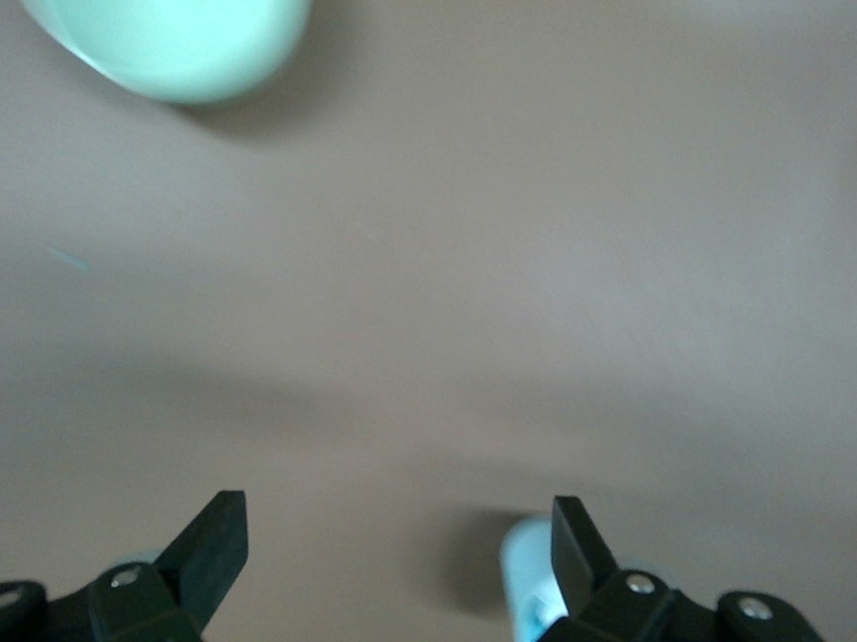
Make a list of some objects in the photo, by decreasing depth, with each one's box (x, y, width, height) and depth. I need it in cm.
1. light blue plastic object: [21, 0, 290, 104]; 29.7 cm
2. light blue plastic object: [501, 516, 67, 126]; 28.7 cm

